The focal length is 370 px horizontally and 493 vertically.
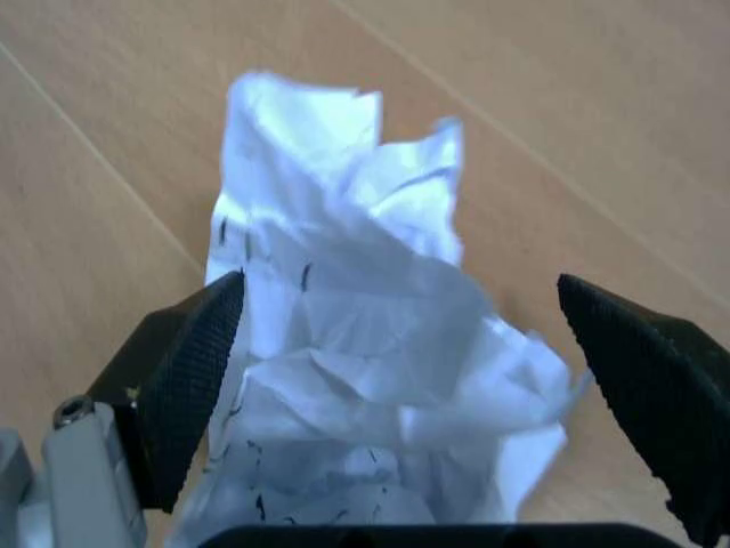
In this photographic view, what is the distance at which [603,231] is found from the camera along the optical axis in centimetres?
19.5

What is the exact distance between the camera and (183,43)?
0.23 meters

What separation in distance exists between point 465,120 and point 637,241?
0.341 ft

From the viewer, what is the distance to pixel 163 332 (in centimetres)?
8.4

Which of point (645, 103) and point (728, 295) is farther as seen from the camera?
point (645, 103)

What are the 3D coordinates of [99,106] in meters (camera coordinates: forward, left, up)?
(0.209, 0.153, 0.073)

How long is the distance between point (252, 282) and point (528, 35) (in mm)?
215

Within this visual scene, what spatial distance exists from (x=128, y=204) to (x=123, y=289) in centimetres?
3.6

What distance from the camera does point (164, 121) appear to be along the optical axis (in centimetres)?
20.8

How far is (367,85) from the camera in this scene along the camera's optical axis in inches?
8.63

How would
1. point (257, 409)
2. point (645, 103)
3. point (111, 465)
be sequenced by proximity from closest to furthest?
point (111, 465)
point (257, 409)
point (645, 103)

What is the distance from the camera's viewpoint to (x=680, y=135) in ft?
0.71

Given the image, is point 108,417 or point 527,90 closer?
point 108,417

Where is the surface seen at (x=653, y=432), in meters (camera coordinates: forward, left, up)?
(0.085, -0.067, -0.027)

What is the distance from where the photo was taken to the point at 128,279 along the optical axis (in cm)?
18.0

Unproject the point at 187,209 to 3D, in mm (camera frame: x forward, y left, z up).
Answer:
(192, 92, 26)

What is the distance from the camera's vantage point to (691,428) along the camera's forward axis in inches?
2.96

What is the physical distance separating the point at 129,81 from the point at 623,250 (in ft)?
0.94

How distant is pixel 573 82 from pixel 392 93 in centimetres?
11.3

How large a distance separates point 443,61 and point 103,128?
0.662 ft

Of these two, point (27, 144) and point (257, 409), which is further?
point (27, 144)

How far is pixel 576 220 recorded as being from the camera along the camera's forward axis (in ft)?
0.65

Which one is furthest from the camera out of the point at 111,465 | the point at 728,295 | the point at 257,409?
the point at 728,295
